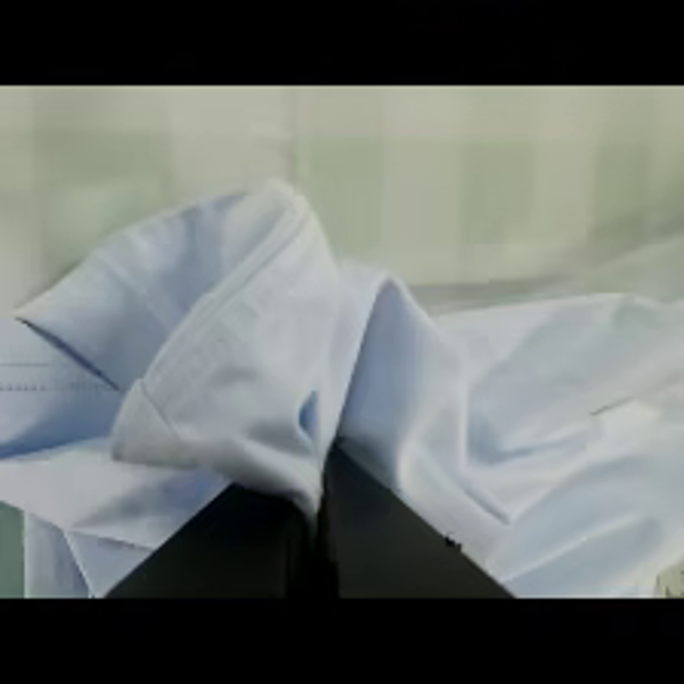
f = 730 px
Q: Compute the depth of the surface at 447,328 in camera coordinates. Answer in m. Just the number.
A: 0.288
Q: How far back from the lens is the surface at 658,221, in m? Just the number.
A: 0.354
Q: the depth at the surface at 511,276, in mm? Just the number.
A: 308
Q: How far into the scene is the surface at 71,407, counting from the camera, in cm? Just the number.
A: 20.7
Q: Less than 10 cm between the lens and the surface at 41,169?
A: no
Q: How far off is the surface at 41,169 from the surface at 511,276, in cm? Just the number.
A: 19.1
